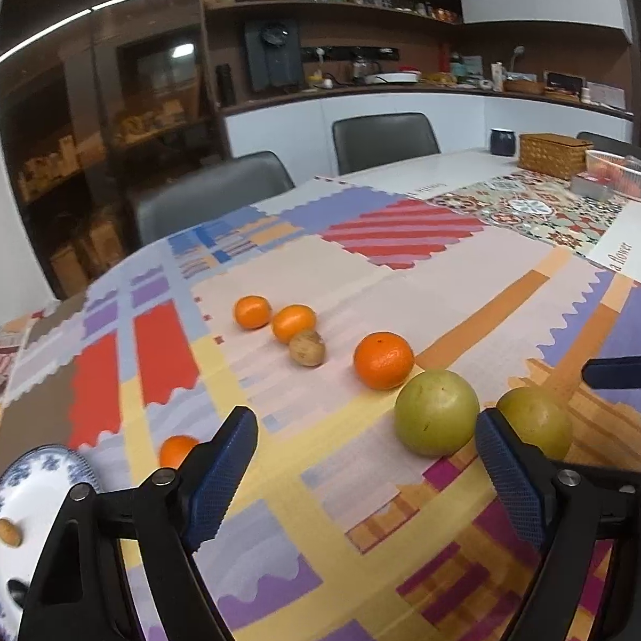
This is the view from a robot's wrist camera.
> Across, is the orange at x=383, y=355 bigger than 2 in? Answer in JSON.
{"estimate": false}
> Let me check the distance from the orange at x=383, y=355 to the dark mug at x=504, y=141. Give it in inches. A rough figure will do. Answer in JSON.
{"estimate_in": 38}
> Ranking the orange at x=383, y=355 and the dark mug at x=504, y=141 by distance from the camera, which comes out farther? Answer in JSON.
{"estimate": "dark mug"}
